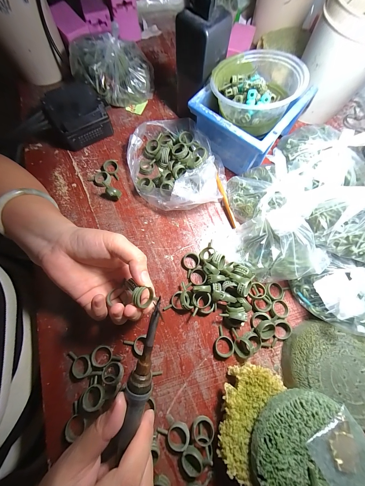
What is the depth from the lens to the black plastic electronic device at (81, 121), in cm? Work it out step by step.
Edges: (62, 85), (89, 145)
Real span parallel to the image plane: about 10.8 cm
Span in pixels = sqrt((89 - 62)^2 + (145 - 85)^2) = 66 px
Focal length: about 190 px
Distance from the camera = focal length * real span / span in pixels = 190 * 10.8 / 66 = 31.1 cm
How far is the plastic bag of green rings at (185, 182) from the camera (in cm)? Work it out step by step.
Edges: (127, 165), (223, 165)
Real span parallel to the image plane: about 14.6 cm
Span in pixels = 223 - 127 = 96 px
Distance from the camera = focal length * real span / span in pixels = 190 * 14.6 / 96 = 28.9 cm
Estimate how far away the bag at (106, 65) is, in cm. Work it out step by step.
Edges: (80, 36), (145, 101)
Real span parallel to the image plane: about 16.1 cm
Span in pixels = sqrt((145 - 80)^2 + (101 - 36)^2) = 92 px
Distance from the camera = focal length * real span / span in pixels = 190 * 16.1 / 92 = 33.3 cm
